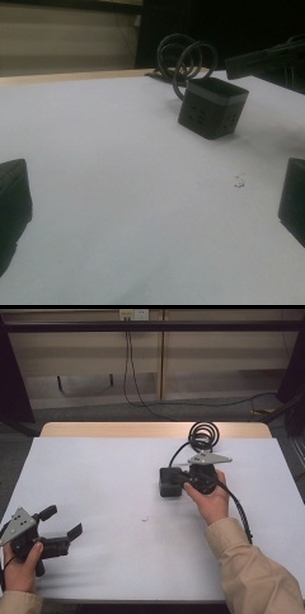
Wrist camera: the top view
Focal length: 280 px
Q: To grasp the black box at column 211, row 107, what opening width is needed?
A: Roughly 74 millimetres.
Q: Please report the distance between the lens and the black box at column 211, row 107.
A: Around 318 millimetres.
